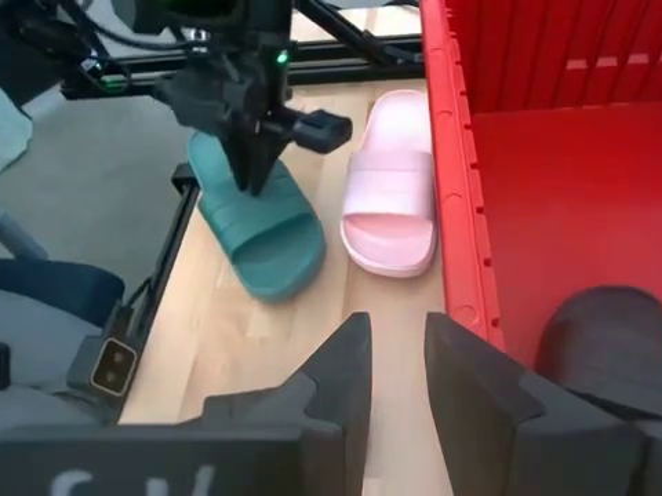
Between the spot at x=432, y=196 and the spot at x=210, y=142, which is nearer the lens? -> The spot at x=432, y=196.
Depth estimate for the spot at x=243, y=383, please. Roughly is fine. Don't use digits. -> Forty-one centimetres.
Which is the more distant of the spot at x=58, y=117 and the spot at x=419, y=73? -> The spot at x=58, y=117.
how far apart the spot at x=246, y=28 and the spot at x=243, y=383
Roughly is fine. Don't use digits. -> Twenty-nine centimetres.
